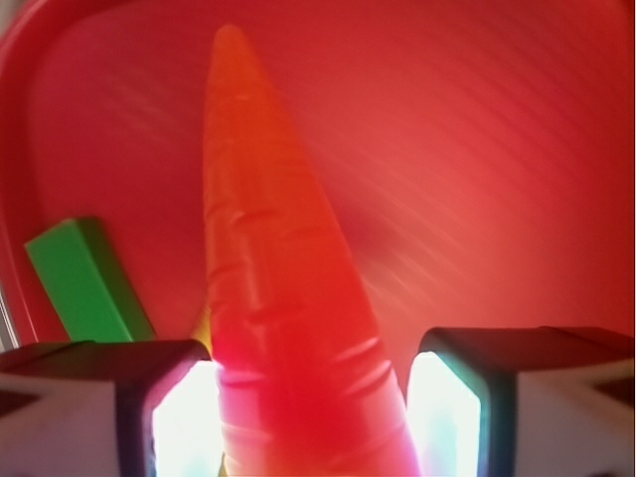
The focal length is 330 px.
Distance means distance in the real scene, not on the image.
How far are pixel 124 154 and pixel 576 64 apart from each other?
0.196m

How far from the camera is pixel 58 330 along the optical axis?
145 millimetres

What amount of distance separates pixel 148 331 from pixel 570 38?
22.3 centimetres

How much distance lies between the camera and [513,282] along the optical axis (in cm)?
13.9

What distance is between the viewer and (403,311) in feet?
0.470

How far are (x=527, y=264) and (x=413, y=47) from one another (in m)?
0.103

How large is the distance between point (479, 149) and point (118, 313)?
0.166 meters

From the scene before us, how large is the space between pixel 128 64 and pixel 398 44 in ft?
0.367

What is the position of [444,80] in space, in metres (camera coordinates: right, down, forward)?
(0.057, -0.065, 0.126)

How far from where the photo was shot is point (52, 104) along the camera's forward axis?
13.7 centimetres

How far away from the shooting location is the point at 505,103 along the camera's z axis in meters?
0.127

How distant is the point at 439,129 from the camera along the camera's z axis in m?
0.130

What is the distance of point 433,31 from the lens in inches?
4.86

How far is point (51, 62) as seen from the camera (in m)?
0.134

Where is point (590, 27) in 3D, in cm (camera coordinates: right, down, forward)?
(12.3, -9.2, 12.0)

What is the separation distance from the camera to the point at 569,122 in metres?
0.127

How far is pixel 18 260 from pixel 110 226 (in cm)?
4.5

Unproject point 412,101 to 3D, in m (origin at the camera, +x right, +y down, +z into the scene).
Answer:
(0.044, -0.056, 0.128)
